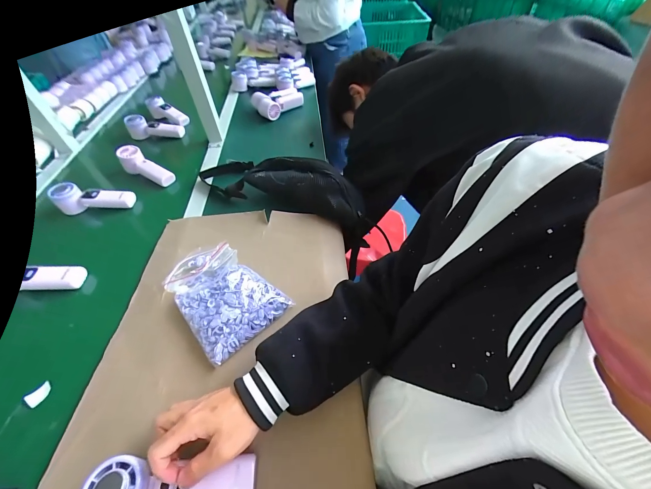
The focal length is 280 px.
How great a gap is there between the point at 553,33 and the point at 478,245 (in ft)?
1.689

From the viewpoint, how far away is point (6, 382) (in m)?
0.404

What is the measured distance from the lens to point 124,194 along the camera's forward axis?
644 millimetres

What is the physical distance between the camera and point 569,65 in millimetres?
496

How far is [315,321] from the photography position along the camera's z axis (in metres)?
0.380

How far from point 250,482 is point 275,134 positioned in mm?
903

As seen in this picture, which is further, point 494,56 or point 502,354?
point 494,56

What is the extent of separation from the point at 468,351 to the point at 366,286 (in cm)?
18.3

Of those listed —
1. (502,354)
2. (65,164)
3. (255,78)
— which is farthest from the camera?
(255,78)

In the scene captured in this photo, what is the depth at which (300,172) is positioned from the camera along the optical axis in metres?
0.613

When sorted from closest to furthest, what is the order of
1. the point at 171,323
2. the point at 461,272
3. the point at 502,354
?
the point at 502,354, the point at 461,272, the point at 171,323

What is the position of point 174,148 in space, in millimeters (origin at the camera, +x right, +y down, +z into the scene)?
(-485, -306, 893)

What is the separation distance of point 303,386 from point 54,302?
47.2 cm

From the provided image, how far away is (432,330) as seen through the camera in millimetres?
254

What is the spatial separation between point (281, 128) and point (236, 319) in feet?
2.392

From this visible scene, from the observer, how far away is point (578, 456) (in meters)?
0.129

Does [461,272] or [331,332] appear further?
[331,332]

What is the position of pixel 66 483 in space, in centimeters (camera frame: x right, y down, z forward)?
(-29.8, 27.5, 32.1)

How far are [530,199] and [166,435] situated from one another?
1.306ft

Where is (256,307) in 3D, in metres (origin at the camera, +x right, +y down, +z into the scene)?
(-0.108, 0.098, 0.431)

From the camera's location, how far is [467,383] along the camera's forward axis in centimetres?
21.2

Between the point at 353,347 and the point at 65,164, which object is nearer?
the point at 353,347

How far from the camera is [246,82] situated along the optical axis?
103.2cm
